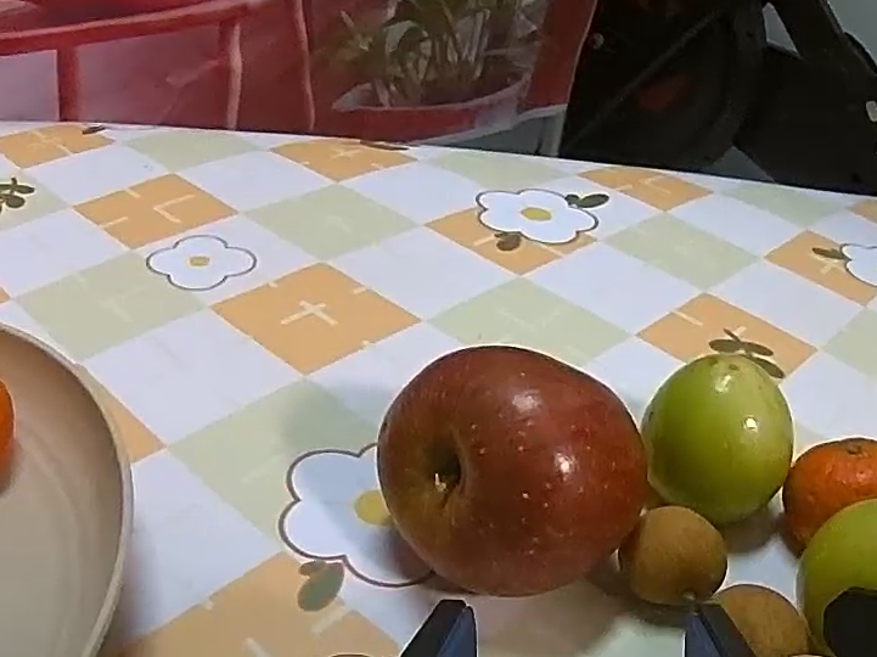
The span of the large red apple located at <509, 461> from edge to edge is six centimetres.
